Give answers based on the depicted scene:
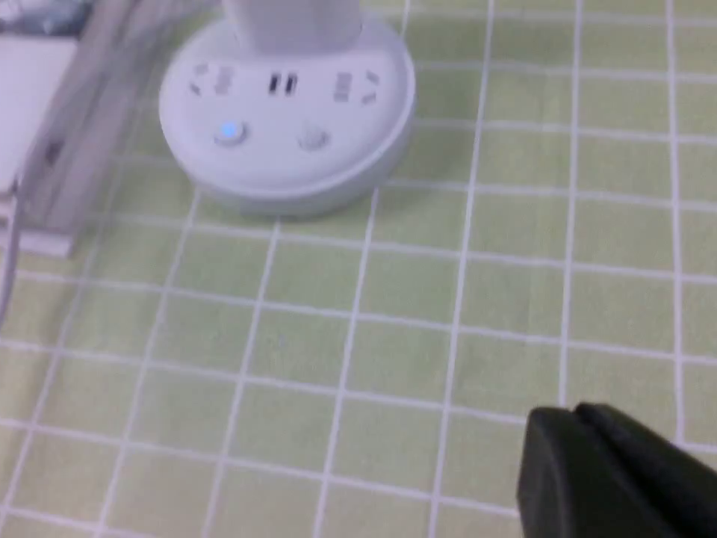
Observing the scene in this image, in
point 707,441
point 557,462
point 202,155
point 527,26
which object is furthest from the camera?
point 527,26

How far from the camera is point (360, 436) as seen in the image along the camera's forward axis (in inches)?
12.29

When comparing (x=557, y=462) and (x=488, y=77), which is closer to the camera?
(x=557, y=462)

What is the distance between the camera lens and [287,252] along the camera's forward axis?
355 mm

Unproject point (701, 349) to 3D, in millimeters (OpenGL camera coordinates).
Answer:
(157, -37, -323)

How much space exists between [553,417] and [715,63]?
35.6cm

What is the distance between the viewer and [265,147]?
354mm

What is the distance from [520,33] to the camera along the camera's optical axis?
1.374 ft

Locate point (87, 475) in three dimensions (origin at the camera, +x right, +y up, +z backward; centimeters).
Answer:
(-12.6, -9.7, -30.8)

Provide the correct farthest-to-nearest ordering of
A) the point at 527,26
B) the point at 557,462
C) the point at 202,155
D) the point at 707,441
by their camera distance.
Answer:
the point at 527,26 → the point at 202,155 → the point at 707,441 → the point at 557,462

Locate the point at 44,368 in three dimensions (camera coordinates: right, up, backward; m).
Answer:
(-0.158, -0.050, -0.331)

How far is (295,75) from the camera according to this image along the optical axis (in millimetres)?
373

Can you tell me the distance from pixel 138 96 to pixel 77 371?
0.585 ft

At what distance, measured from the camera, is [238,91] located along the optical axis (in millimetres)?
373

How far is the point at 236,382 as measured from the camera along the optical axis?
32.5 centimetres

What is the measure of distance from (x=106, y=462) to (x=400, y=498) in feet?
0.451

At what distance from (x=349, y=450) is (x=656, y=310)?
6.29 inches

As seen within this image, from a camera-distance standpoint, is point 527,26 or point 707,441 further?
point 527,26

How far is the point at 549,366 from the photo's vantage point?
32.3cm

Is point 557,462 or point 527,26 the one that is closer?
point 557,462

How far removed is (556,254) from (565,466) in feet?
0.854

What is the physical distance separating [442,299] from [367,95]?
11.7cm

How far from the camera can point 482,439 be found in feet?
1.018
